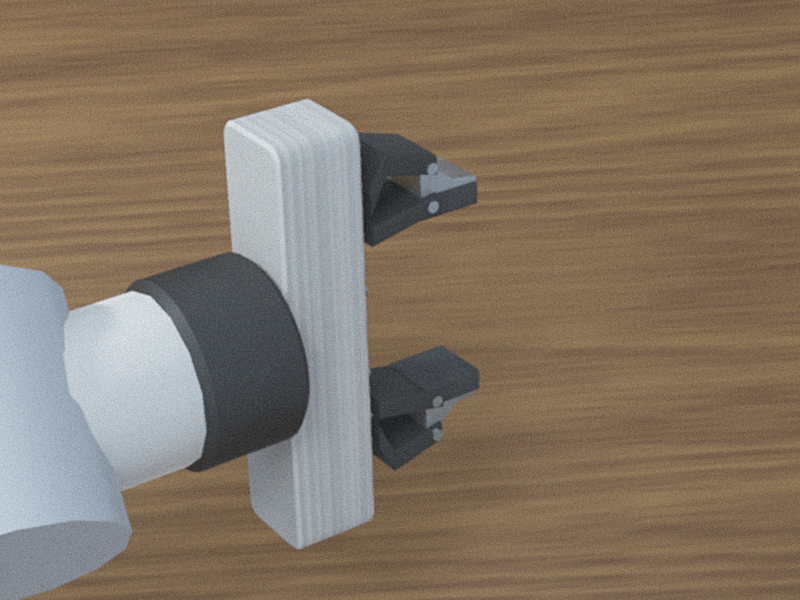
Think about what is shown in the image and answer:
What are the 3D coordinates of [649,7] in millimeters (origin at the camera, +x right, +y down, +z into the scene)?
(124, -145, 1011)

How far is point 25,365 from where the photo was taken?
2.143 feet

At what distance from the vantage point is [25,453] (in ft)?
2.10

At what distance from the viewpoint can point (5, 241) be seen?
0.96 m

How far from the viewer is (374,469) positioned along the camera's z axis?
922 mm

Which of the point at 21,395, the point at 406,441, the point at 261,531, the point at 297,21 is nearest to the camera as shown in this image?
the point at 21,395

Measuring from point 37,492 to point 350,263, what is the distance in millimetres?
146

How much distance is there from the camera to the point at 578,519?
0.92 m

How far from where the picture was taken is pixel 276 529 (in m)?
0.77

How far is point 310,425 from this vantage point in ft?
2.41

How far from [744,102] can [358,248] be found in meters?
0.34

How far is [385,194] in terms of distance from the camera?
0.74 metres

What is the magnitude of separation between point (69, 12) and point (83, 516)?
0.42 m

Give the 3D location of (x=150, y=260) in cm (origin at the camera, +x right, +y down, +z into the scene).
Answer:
(-11.7, -1.9, 95.6)

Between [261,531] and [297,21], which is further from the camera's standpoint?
[297,21]

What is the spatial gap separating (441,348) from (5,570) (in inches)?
8.22

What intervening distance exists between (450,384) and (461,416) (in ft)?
0.52

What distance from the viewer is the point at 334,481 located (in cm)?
75.3

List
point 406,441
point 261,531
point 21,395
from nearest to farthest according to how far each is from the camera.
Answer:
point 21,395
point 406,441
point 261,531

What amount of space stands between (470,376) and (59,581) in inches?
7.05

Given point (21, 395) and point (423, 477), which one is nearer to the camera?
point (21, 395)

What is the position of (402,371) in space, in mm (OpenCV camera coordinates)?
(1, 27, 782)

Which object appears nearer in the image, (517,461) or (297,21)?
(517,461)
